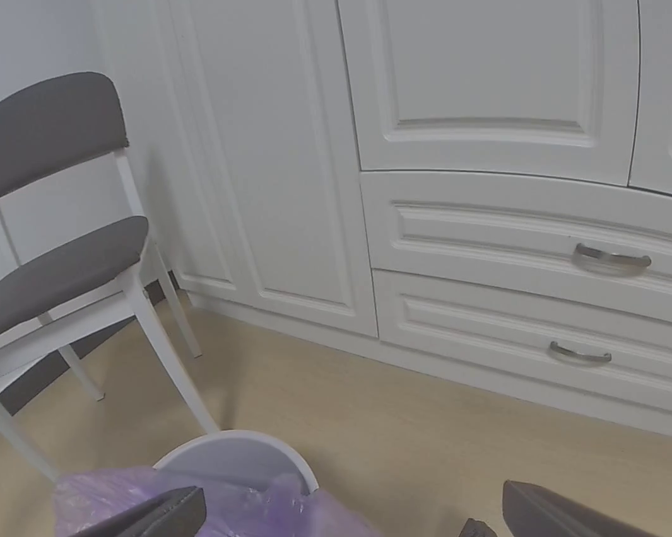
The point at (382, 283) is at a depth of 63.1 cm.
By my estimate, the point at (364, 528) is 19.5 cm from the camera.
The point at (490, 454) lies at roughly 48.5 cm from the camera.
The point at (188, 215) is at a depth of 88.9 cm.
From the lens, the point at (383, 358) is about 74.4 cm away.
Looking through the camera, the point at (293, 57) is about 51.2 cm away.
The straight-line distance between the point at (382, 283) and the point at (490, 454) is 38.0 cm.
A string stretched from the point at (538, 220) to the point at (364, 528) would measure 43.4 cm.
